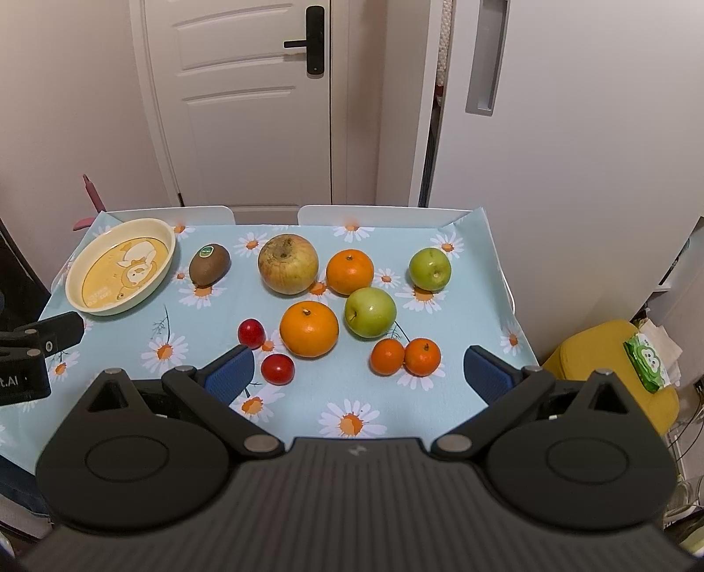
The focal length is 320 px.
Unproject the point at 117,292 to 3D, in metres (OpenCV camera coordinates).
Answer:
(-0.343, 0.033, 0.380)

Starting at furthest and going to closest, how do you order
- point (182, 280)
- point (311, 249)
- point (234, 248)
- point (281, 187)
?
point (281, 187), point (234, 248), point (182, 280), point (311, 249)

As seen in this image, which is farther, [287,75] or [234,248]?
[287,75]

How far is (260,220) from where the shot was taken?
155.8cm

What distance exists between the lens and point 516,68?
0.381 metres

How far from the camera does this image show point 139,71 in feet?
3.147

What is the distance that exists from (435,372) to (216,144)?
1330 mm

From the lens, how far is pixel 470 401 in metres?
0.303

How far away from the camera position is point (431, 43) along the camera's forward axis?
0.367m

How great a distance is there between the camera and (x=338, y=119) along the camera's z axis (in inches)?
47.47

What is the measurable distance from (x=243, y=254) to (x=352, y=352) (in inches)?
8.62

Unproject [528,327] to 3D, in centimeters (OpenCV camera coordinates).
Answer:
(49.4, 16.3, 83.8)

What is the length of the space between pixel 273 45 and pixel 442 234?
1.021 meters

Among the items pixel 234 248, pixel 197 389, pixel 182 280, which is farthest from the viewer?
pixel 234 248

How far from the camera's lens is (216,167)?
1.338 m

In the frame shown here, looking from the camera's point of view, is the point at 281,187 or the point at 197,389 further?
the point at 281,187

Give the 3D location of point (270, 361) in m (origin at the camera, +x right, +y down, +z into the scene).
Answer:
(-0.083, 0.089, 0.306)

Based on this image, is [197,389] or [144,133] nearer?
[197,389]

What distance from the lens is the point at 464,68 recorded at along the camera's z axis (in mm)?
392

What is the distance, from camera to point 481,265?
422 millimetres

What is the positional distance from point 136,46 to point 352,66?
0.919 metres

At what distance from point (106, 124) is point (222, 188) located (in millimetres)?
649

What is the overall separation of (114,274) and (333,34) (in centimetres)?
105.7
